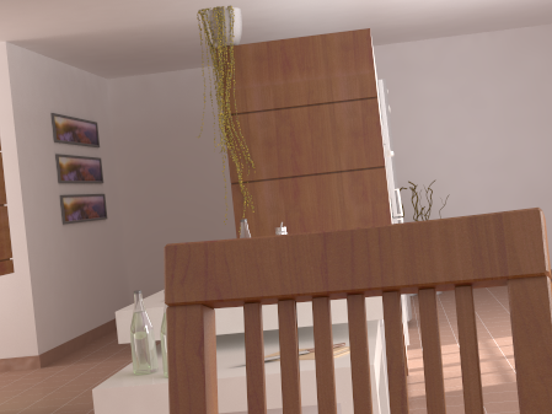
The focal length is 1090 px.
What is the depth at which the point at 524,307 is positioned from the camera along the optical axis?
88 cm

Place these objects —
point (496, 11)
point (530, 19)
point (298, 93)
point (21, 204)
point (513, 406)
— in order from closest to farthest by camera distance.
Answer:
point (513, 406) → point (298, 93) → point (21, 204) → point (496, 11) → point (530, 19)

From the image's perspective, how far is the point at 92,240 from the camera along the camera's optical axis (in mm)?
10049

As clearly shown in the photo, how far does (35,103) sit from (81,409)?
10.9 feet

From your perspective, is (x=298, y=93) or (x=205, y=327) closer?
(x=205, y=327)

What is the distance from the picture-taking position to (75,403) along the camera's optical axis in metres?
6.51

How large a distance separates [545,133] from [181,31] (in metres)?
4.05

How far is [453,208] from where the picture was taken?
10.9 meters

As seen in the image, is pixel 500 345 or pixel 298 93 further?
pixel 500 345

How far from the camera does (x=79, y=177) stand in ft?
32.1

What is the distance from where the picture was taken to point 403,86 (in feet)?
35.8

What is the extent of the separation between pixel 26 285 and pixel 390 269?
7.61 m

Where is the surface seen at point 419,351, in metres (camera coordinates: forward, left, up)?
(7.08, -0.93, -0.93)

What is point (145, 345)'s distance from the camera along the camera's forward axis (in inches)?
119

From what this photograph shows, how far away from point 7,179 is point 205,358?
756 centimetres

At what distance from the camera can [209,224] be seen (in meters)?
11.1

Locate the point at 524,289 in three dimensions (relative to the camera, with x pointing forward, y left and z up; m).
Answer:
(0.88, -0.20, -0.07)

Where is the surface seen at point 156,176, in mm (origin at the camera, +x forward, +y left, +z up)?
(11178, 1226, 317)

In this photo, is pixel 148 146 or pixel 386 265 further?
pixel 148 146

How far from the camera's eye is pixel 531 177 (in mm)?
10784

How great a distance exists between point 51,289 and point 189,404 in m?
7.96

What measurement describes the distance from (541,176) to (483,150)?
0.61 meters

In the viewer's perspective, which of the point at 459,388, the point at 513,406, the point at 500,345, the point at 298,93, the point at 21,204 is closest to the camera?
the point at 513,406
